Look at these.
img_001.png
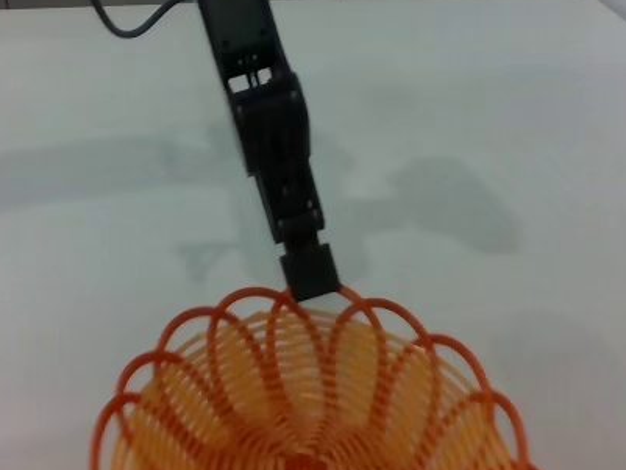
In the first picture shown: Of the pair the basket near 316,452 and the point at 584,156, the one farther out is the point at 584,156.
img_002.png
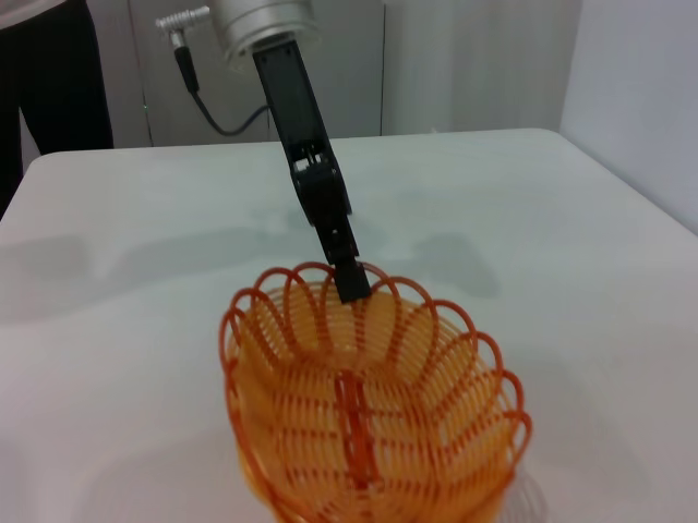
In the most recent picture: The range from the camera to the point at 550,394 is 42.0 centimeters.
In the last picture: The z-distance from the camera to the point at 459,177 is 69.7 centimeters.
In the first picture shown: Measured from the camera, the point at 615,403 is 41.1 centimeters away.
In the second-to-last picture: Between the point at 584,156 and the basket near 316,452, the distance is 32.4 centimeters.
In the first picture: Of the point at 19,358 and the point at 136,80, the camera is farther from the point at 136,80.
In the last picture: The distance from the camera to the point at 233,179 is 66.4 centimeters.
